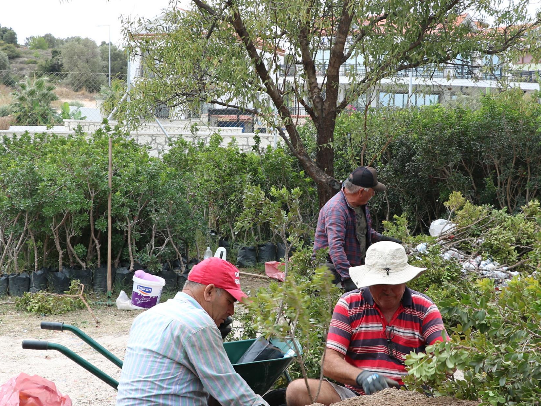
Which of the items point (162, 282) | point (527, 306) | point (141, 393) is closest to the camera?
point (527, 306)

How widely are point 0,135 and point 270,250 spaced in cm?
1074

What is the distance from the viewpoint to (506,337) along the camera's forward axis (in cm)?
232

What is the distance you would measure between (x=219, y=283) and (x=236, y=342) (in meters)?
0.79

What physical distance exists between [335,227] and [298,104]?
15.4 ft

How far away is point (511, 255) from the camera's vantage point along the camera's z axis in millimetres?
6052

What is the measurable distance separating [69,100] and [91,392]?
127ft

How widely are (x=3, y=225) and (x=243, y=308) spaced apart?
4.42 metres

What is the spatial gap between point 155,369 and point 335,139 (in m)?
8.21

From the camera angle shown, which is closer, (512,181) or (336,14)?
(336,14)

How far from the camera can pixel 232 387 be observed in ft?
9.42

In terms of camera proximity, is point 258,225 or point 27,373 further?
point 258,225

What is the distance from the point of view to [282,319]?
10.7 feet

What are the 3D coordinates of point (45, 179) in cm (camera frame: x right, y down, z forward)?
(-251, -26, 788)

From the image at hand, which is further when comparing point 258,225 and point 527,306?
point 258,225

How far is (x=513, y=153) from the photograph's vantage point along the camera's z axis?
34.3 ft

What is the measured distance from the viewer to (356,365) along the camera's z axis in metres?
3.62

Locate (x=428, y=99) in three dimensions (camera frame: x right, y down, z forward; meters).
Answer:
(3.59, -2.36, 15.98)

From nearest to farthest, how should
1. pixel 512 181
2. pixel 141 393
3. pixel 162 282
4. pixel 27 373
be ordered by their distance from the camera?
1. pixel 141 393
2. pixel 27 373
3. pixel 162 282
4. pixel 512 181

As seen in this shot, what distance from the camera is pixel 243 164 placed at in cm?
1026

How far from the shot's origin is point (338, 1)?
8853 millimetres

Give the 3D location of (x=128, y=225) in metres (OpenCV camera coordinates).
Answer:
(-1.67, 0.26, 8.31)

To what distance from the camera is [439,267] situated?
5.64 metres
